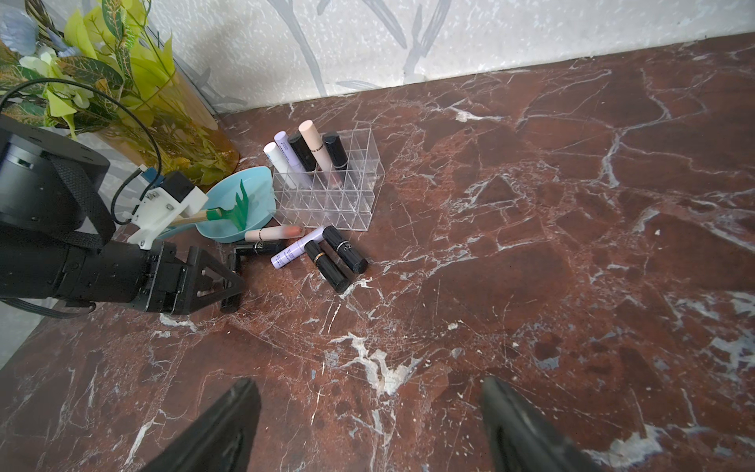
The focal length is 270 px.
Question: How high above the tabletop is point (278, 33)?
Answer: 109mm

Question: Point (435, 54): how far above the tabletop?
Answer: 20mm

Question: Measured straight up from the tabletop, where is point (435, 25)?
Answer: 62mm

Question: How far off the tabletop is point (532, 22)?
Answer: 37mm

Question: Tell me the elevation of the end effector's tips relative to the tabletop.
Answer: 163mm

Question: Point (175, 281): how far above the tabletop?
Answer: 91mm

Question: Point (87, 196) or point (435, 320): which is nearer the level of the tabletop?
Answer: point (435, 320)

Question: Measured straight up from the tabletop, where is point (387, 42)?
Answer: 53mm

